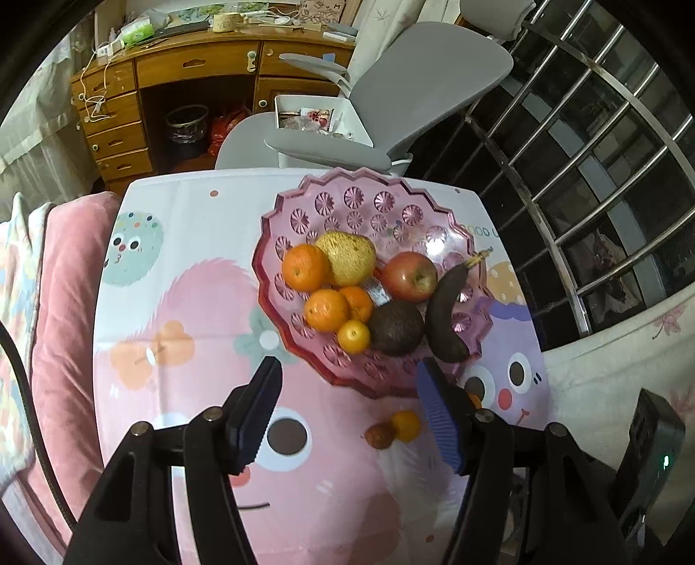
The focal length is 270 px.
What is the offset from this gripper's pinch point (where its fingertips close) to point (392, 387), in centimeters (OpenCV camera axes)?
(4.0, 4.6, 9.2)

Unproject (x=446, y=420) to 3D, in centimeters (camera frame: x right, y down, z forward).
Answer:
(3.4, 4.2, 7.9)

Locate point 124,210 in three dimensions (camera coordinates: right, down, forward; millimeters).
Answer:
(-324, -124, 276)

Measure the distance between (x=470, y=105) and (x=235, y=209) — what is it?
2.383 feet

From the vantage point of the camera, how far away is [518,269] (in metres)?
0.547

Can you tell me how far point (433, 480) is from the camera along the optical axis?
25.4cm

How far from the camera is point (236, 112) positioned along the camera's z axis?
104.1cm

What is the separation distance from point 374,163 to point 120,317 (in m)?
0.454

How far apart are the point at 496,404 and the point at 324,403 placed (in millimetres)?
247

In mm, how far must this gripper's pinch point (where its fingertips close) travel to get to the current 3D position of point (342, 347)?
118

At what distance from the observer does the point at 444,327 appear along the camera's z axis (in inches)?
10.26

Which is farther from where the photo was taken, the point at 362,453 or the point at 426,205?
the point at 426,205

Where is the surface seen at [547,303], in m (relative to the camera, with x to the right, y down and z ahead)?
(0.444, 0.017, 0.470)

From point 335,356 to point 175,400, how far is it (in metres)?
0.175

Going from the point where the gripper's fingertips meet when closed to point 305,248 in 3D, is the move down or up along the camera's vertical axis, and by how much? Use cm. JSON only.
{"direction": "up", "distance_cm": 7.8}

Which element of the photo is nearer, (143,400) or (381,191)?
(143,400)

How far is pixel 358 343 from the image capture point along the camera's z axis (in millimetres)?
241

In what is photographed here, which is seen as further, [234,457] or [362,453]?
[362,453]

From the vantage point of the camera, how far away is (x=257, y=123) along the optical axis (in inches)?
27.81

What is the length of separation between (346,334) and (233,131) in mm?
773

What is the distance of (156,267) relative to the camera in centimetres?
26.5

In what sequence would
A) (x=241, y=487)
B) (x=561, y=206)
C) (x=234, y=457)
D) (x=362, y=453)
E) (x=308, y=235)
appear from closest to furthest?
(x=234, y=457) → (x=241, y=487) → (x=362, y=453) → (x=308, y=235) → (x=561, y=206)

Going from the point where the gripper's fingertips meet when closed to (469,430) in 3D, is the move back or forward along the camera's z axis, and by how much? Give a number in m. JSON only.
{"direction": "back", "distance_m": 0.061}

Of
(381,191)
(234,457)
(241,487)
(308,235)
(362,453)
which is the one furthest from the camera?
(381,191)

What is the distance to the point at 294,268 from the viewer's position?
240 mm

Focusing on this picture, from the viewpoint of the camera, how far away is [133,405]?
0.657 ft

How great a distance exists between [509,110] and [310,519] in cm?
87.5
